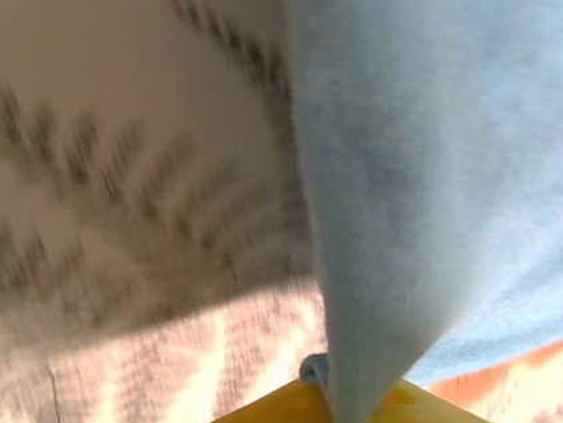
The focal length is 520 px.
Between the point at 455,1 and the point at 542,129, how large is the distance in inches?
1.66

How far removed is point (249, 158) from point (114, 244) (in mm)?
26

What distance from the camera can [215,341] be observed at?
109 mm

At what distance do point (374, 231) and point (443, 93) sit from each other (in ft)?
0.098

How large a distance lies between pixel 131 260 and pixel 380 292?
0.048 meters

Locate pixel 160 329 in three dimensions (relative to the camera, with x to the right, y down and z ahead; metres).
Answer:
(-0.023, 0.023, 0.102)

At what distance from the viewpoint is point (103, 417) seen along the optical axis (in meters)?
0.107

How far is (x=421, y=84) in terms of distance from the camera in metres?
0.092

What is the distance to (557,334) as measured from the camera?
0.161 m

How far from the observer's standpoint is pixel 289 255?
105 millimetres

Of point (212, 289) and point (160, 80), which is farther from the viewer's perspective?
point (212, 289)

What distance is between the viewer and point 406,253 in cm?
10.8

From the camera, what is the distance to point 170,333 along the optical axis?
10.3cm

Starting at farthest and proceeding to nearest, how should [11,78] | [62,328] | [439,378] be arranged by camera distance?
[439,378] → [62,328] → [11,78]

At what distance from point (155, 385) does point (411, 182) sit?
0.067 meters

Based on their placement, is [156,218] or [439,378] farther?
[439,378]

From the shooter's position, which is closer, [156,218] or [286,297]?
[156,218]

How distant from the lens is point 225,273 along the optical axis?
10.1cm

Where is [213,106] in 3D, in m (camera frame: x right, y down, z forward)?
(-0.010, -0.016, 0.082)

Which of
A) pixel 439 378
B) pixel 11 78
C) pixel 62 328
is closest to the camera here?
pixel 11 78

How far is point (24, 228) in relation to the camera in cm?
8.1

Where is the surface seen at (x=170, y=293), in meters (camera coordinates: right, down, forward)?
(-0.020, 0.015, 0.098)

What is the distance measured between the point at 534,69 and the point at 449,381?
10.4cm
